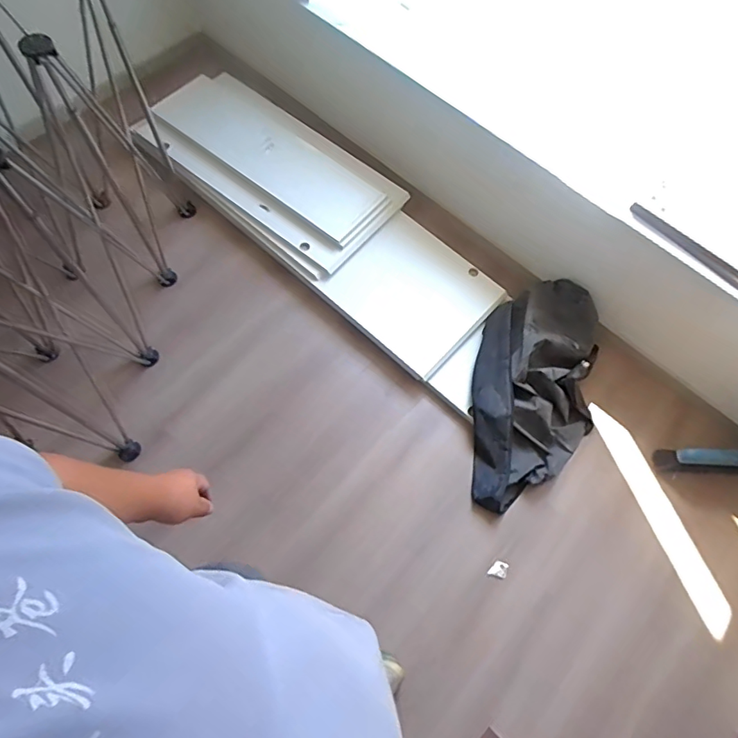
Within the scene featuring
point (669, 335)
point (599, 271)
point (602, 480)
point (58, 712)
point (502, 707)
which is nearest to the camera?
point (58, 712)

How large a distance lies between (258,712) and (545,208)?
2.594 metres

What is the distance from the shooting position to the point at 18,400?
4.677ft

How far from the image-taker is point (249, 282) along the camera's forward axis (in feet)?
6.386

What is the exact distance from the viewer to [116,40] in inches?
69.08

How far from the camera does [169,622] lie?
0.867 feet

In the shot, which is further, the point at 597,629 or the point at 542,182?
the point at 542,182

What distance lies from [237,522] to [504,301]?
1158 millimetres

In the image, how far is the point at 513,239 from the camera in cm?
264.2

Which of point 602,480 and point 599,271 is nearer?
point 602,480

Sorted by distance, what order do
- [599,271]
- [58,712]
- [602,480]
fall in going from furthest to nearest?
[599,271] → [602,480] → [58,712]

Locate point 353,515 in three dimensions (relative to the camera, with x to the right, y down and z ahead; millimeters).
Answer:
(-44, 433, 1527)

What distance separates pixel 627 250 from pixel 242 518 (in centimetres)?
208.0

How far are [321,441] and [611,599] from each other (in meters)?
0.987

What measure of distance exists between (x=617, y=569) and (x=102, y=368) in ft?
5.687

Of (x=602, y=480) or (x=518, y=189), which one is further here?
(x=518, y=189)

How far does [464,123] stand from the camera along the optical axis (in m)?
2.386

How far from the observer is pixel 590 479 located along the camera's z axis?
162.5 cm

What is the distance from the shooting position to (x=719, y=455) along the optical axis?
1582 mm

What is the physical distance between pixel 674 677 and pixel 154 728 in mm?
1684

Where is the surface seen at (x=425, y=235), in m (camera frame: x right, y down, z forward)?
(0.216, -0.512, 1.935)

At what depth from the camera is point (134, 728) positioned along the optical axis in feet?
0.705

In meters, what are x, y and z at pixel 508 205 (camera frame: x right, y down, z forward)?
(0.711, -0.837, 2.553)
